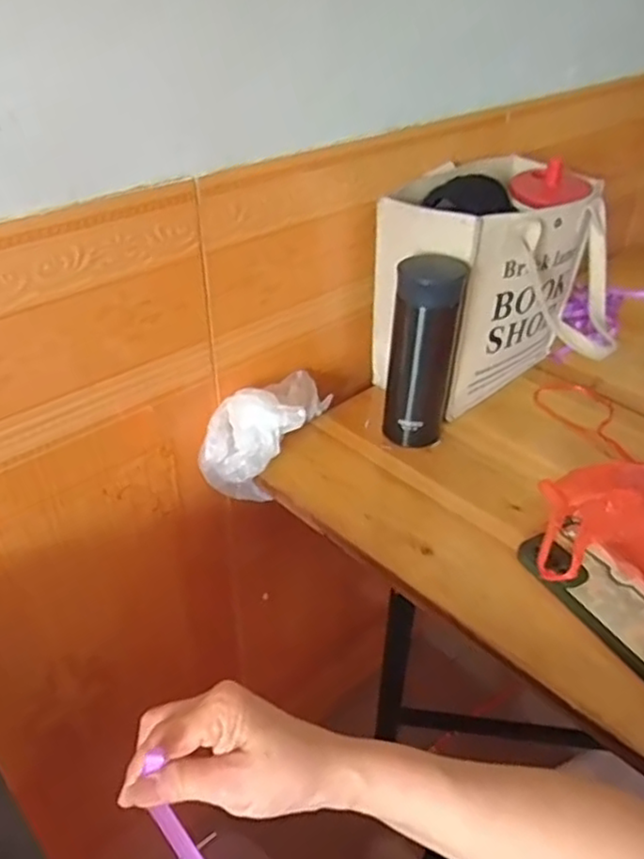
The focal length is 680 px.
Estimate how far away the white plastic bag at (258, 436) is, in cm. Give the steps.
Edge pixels: (301, 370), (223, 495)
Physical size ~ 15.7 cm
Apparent size = sqrt((301 - 223)**2 + (495 - 370)**2) = 147 px
Depth = focal length * physical size / apparent size = 680 * 15.7 / 147 = 72.6 cm
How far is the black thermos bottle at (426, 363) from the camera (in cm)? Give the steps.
Edge pixels: (435, 252), (415, 449)
Physical size ~ 20.0 cm
Apparent size = sqrt((435 - 415)**2 + (449 - 252)**2) = 198 px
Depth = focal length * physical size / apparent size = 680 * 20.0 / 198 = 68.7 cm
